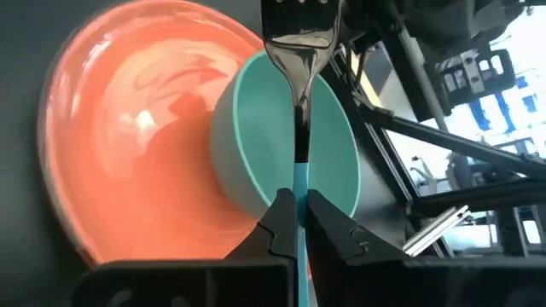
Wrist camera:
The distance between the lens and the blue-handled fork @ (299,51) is 4 inches.
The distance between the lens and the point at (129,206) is 7 inches.
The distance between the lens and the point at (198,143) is 9 inches.
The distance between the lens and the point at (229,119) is 7 inches.
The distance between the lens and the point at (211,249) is 8 inches.
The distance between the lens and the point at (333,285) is 3 inches.
